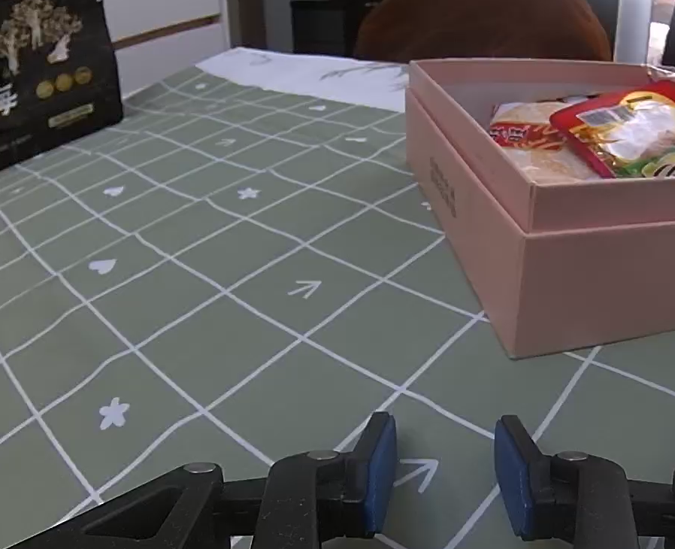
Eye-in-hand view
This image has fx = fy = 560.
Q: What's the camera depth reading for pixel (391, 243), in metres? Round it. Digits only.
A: 0.27
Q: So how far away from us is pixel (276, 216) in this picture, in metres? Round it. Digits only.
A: 0.30
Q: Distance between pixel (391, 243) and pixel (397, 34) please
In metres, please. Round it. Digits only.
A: 0.92
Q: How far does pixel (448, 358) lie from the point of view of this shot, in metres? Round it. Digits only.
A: 0.20
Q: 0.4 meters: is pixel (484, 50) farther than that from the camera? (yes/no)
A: yes
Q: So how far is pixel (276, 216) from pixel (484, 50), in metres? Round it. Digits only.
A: 0.80
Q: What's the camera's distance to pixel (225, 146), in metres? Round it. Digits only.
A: 0.41
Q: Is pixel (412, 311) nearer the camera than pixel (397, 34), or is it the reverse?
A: pixel (412, 311)
